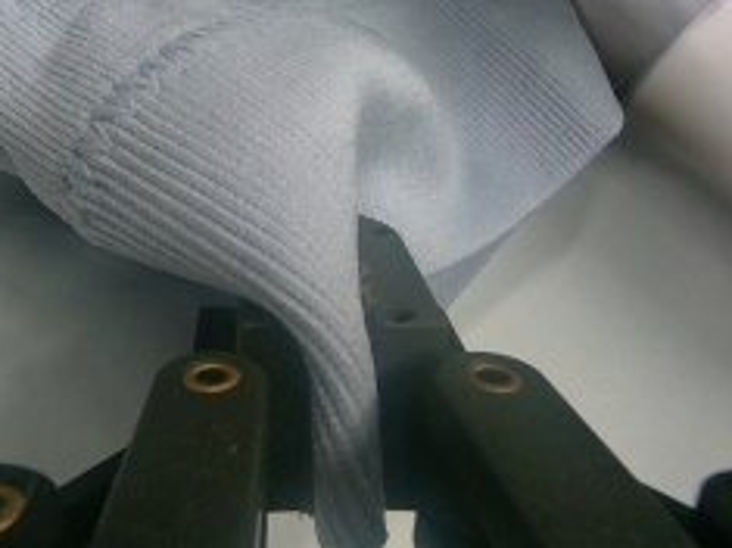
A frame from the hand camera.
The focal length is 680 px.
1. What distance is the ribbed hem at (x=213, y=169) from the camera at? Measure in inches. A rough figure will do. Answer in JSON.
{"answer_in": 3}
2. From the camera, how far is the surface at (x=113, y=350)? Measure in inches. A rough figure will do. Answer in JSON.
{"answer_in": 5}
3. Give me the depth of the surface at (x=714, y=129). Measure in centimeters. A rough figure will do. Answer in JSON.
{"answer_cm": 24}
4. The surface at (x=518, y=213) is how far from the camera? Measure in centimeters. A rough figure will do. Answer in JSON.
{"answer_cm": 17}
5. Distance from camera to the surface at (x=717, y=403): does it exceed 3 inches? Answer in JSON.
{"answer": true}
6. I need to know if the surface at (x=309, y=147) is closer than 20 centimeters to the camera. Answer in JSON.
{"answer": true}
